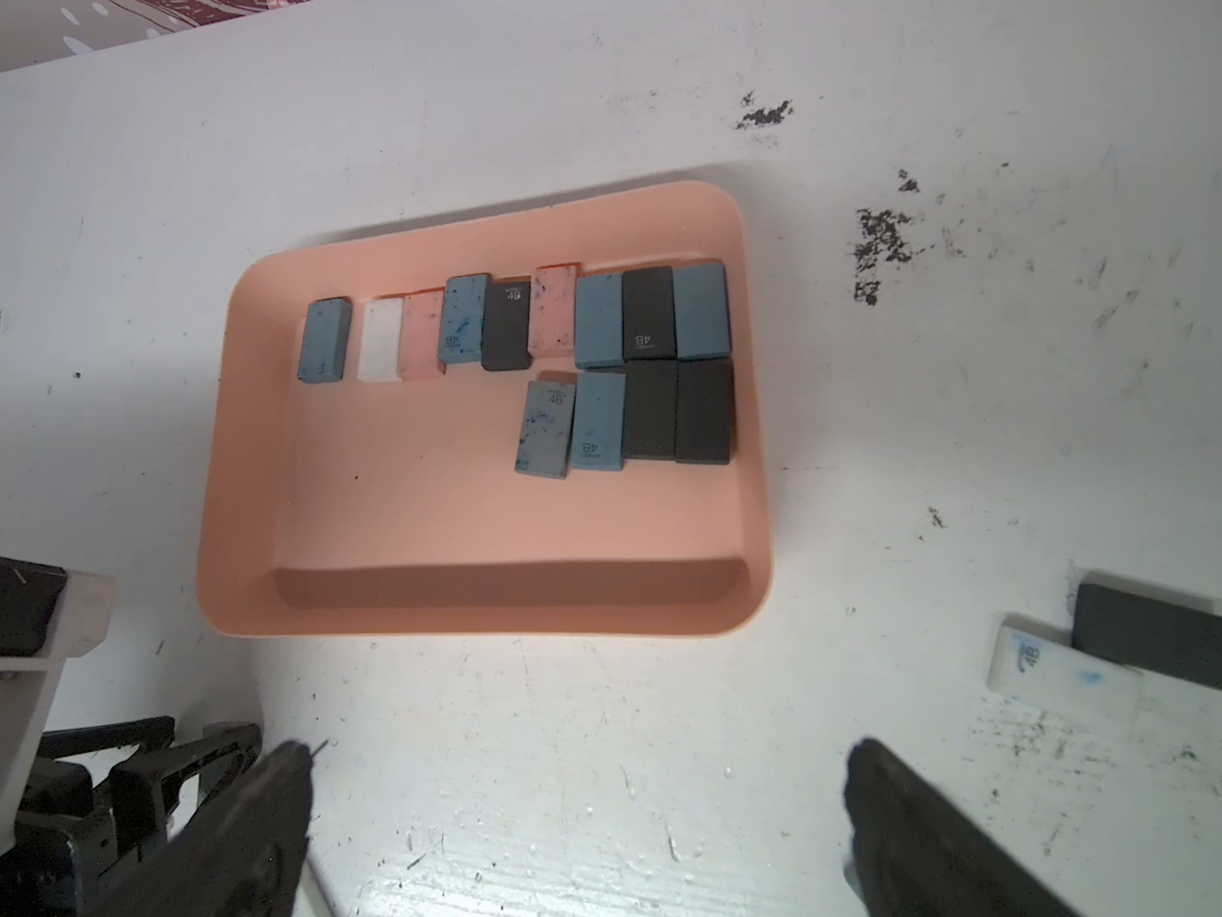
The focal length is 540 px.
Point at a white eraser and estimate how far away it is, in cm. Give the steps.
Position in the image: (1045, 675)
Endpoints: (1055, 712), (1076, 651)
Size in pixels = sqrt((1076 - 1055)^2 + (712 - 651)^2) = 65 px
True size ≈ 2.3 cm
Depth = focal length * true size / size in pixels = 540 * 2.3 / 65 = 19.1 cm
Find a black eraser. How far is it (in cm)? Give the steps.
Position in the image: (1169, 639)
Endpoints: (1146, 669), (1164, 601)
Size in pixels = sqrt((1164 - 1146)^2 + (669 - 601)^2) = 70 px
True size ≈ 2.5 cm
Depth = focal length * true size / size in pixels = 540 * 2.5 / 70 = 19.3 cm
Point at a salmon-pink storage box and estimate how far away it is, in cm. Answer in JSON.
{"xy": [378, 525], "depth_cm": 29.2}
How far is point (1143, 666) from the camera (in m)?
0.202
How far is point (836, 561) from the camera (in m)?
0.240
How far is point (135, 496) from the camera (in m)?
0.336
